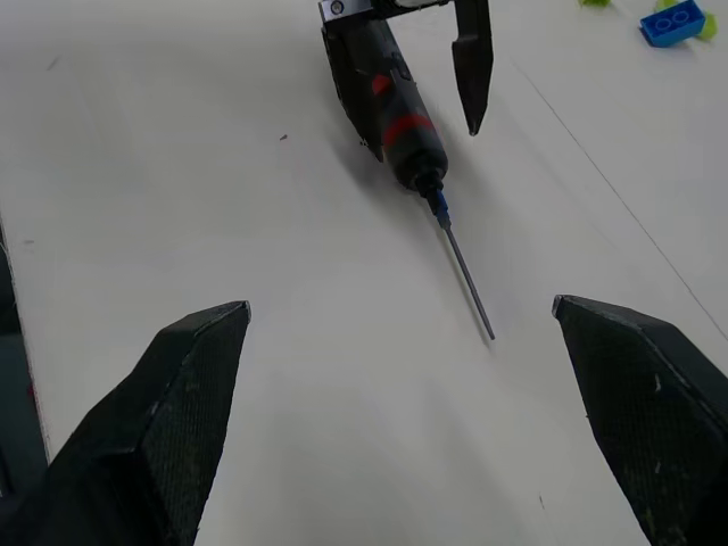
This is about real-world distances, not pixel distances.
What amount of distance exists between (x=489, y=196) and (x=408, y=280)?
0.321 feet

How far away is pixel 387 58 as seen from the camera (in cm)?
25.9

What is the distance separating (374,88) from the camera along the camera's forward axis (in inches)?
10.14

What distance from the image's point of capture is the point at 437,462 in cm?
21.0

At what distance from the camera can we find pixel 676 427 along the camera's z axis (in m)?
0.06

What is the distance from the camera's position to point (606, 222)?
33.1cm

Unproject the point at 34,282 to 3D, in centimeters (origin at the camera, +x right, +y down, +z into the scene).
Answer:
(-15.7, 0.2, 21.1)

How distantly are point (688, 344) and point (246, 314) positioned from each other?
0.08 metres

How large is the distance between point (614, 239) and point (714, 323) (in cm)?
9.0

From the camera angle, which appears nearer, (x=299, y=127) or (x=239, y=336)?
(x=239, y=336)

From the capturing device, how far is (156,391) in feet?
0.20

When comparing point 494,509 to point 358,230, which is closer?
point 494,509

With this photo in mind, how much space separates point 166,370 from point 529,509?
0.20 meters

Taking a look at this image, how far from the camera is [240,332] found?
9.6cm

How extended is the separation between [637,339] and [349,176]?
0.22 meters

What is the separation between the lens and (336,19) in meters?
0.24

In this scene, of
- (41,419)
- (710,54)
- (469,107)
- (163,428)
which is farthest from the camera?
(710,54)

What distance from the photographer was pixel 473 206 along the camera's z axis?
0.975ft

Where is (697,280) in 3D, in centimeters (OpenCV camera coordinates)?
(25.3, 0.1, 32.8)

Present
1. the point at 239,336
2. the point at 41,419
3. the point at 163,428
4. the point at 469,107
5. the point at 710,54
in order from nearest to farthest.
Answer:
the point at 163,428 → the point at 239,336 → the point at 41,419 → the point at 469,107 → the point at 710,54

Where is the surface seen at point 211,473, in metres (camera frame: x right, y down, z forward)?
(-0.026, 0.034, 0.078)

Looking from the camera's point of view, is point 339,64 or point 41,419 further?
point 339,64

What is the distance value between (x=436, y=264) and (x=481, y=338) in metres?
0.05
